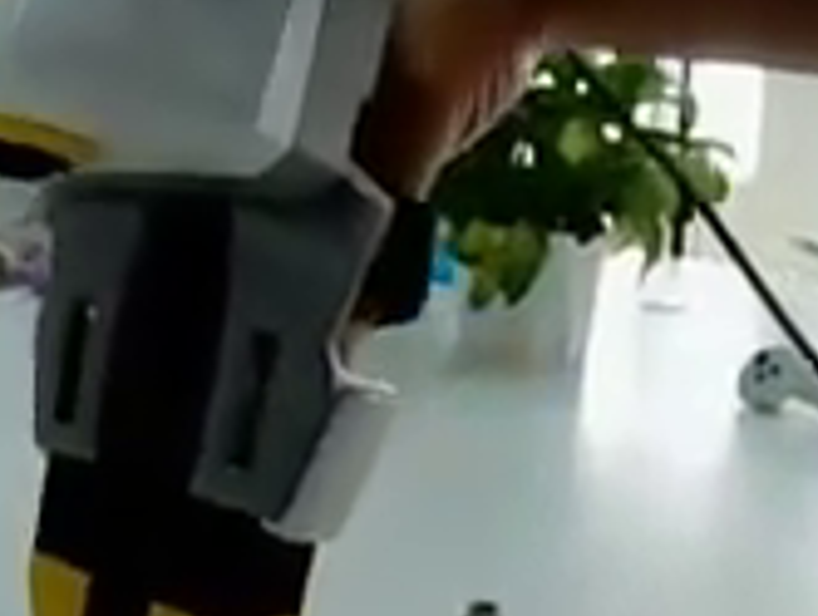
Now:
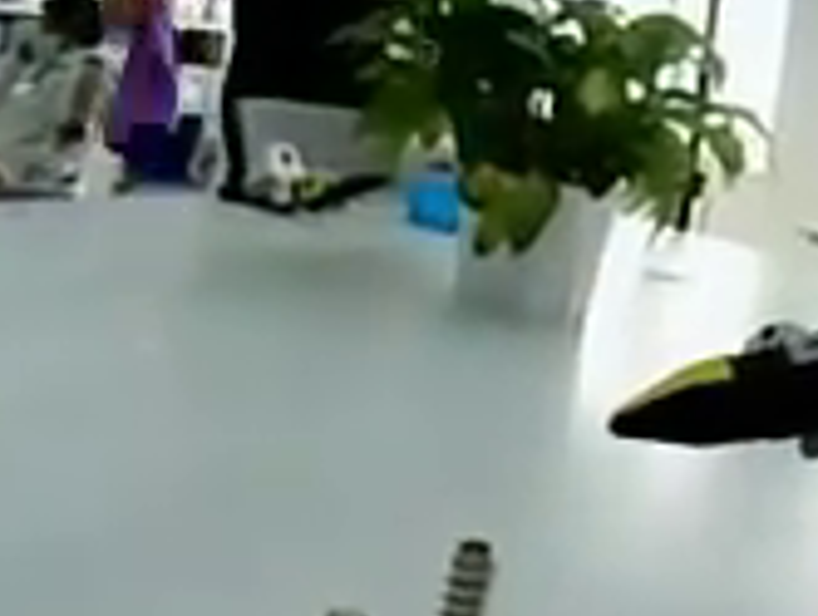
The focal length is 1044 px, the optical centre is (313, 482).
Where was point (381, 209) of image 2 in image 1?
hidden
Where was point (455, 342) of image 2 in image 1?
[459, 398]
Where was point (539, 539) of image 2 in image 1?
[548, 586]
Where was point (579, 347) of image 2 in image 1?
[580, 390]
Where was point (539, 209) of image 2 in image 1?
[530, 259]
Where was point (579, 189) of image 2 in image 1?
[566, 236]
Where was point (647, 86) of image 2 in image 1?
[624, 127]
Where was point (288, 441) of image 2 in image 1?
hidden
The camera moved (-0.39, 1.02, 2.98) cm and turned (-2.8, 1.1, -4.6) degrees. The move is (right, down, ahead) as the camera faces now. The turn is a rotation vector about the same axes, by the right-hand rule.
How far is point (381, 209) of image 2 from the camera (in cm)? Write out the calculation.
Match in image 1: hidden, so can't triangulate
Depth: about 158.7 cm
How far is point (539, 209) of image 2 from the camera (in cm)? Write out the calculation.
Match in image 1: (530, 259)
Lens distortion: too large to triangulate
Depth: about 89.1 cm
